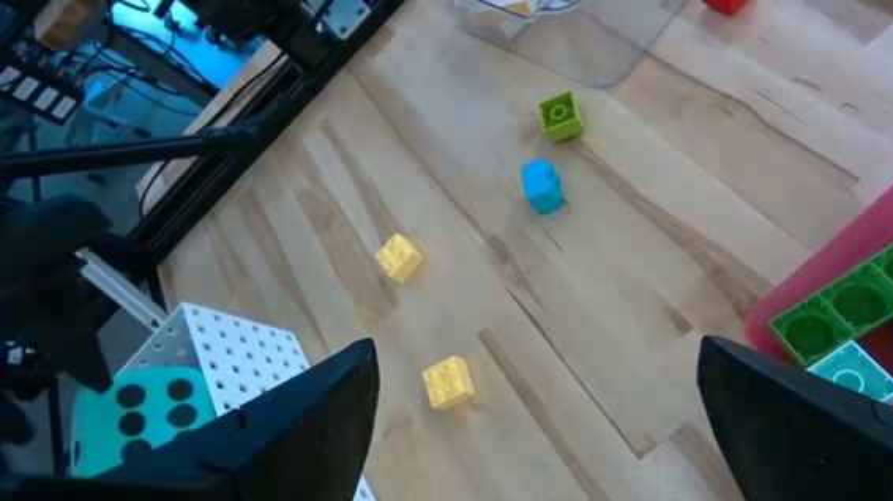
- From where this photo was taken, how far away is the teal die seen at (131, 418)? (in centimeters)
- Approx. 34 centimeters
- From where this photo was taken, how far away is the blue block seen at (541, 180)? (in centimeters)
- Approx. 41 centimeters
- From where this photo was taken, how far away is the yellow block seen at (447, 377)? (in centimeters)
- Approx. 41 centimeters
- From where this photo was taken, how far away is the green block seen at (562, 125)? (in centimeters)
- Approx. 43 centimeters
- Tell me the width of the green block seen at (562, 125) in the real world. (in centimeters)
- Approx. 3 centimeters
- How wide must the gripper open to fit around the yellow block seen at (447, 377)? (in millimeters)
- Approx. 36 millimeters
